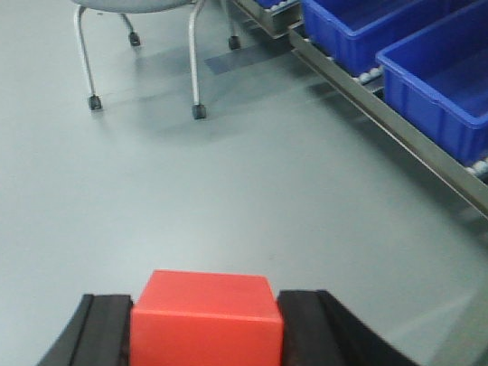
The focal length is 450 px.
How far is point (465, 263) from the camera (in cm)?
113.1
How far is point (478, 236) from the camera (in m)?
1.174
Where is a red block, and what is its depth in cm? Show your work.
Position in the image: (207, 330)
Edges: (130, 352), (280, 352)
Span in the image = 280 - 130 = 150 px
Actual span ~ 3.5 cm
Distance from the camera = focal length * actual span / span in the image = 450 * 3.5 / 150 = 10.5 cm
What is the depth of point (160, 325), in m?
0.104
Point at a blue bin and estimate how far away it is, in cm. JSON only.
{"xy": [440, 68], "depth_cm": 130.8}
